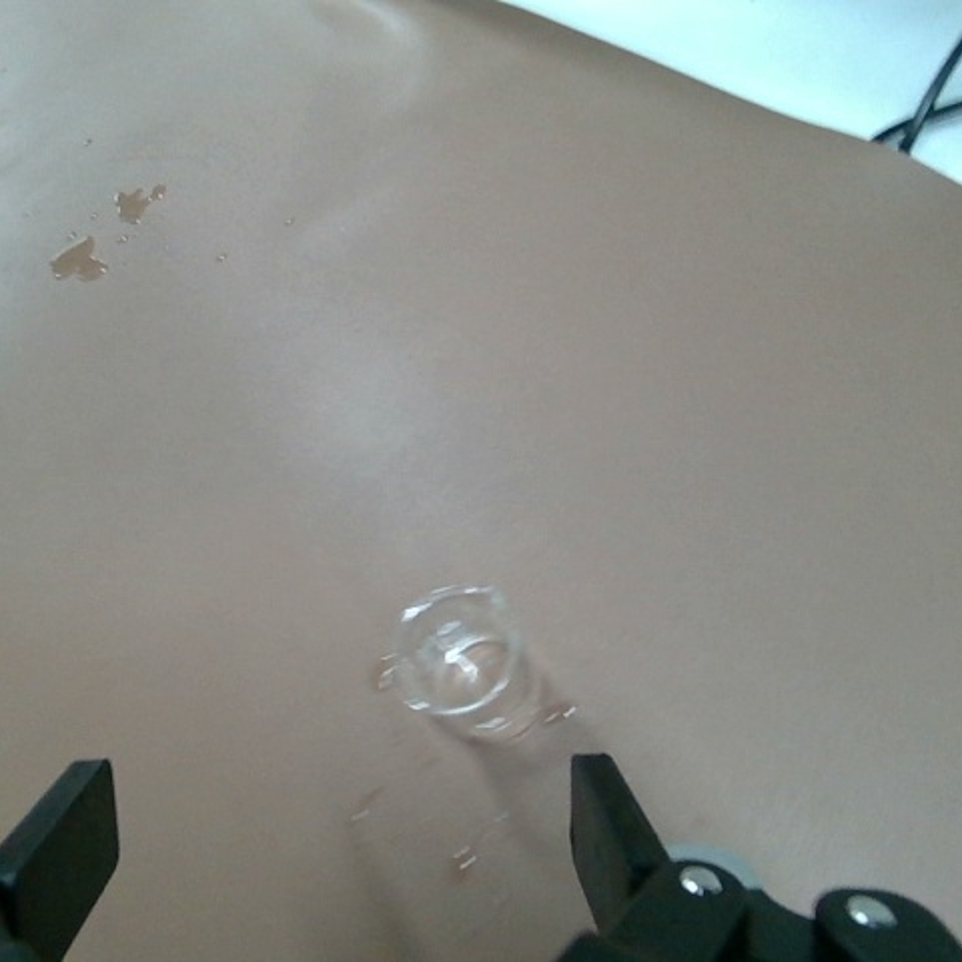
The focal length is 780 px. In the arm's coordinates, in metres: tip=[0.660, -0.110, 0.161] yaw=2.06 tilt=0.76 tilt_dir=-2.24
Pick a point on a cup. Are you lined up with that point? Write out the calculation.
Cup: at (451, 660)
Where the gripper would land if lowered straight down: (527, 857)
Offset right in the image ≈ -0.026 m
Offset up in the image ≈ 0.083 m
Image right, in the arm's axes = (cos(yaw), sin(yaw)) = (cos(2.06), sin(2.06)) = (-0.470, 0.883)
Image up, in the arm's axes = (-sin(yaw), cos(yaw)) = (-0.883, -0.470)
Move = offset right * image right + offset up * image up = -0.026 * (-0.470, 0.883) + 0.083 * (-0.883, -0.470) = (-0.061, -0.062) m
Target = tip + move = (0.660, -0.110) + (-0.061, -0.062) = (0.599, -0.172) m
Length of the move = sqrt((-0.061)^2 + (-0.062)^2) = 0.087 m
Lined up (within 0.02 m)? 0.087 >= 0.02, so no
